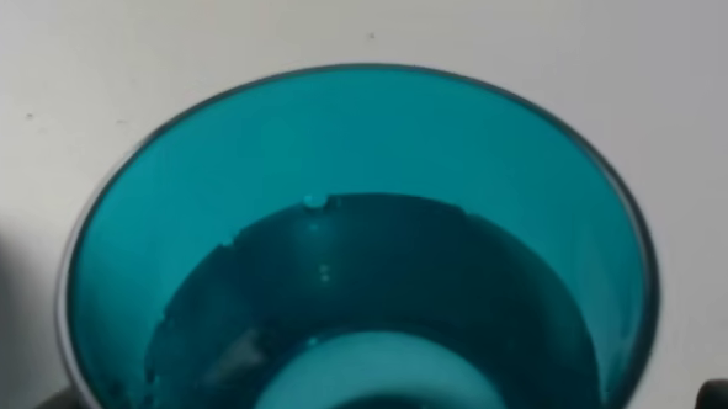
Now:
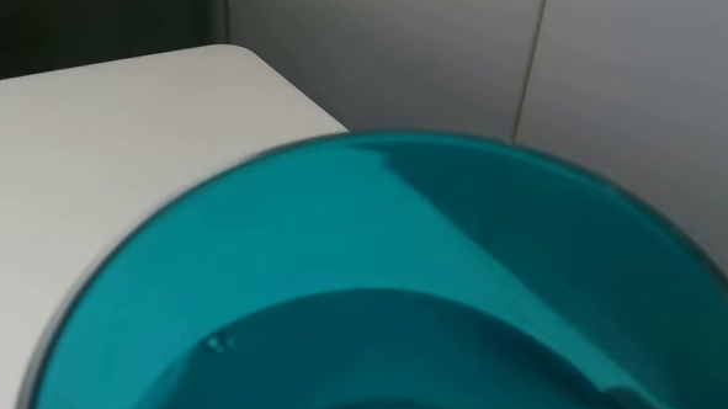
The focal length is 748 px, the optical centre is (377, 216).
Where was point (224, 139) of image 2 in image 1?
out of view
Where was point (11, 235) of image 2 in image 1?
out of view
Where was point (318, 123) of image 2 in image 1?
out of view
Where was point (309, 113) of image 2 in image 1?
out of view
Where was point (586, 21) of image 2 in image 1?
out of view
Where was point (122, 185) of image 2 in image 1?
out of view
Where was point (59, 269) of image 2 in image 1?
out of view
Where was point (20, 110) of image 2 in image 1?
out of view
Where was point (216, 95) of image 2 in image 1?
out of view
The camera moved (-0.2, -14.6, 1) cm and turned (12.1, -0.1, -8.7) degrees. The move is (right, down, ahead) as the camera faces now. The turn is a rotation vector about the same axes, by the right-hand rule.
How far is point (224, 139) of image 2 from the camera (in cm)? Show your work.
Match in image 1: out of view, so can't triangulate
Depth by eye: about 51.3 cm
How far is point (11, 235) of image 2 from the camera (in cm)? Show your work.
Match in image 1: out of view, so can't triangulate
Depth by eye: about 42.3 cm
